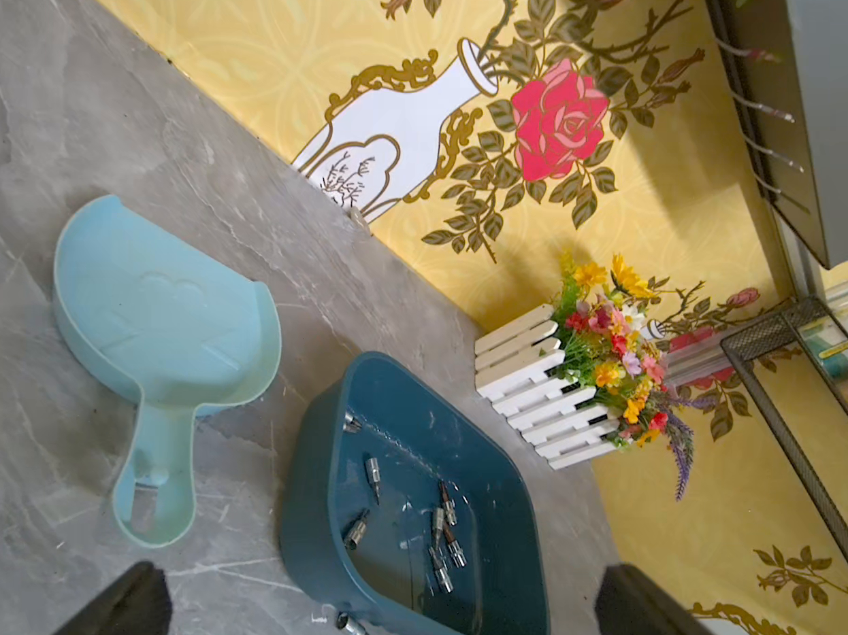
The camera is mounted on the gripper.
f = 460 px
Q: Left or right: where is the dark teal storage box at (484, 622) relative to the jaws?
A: My answer: right.
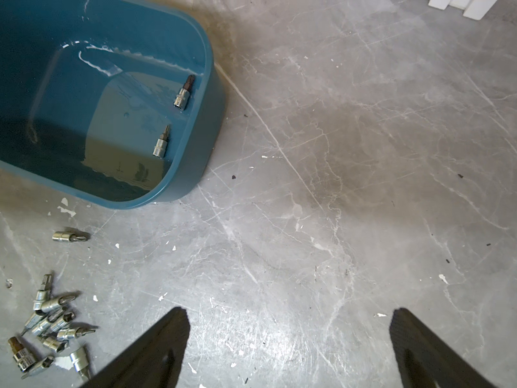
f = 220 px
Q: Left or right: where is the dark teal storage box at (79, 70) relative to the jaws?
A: My answer: left.
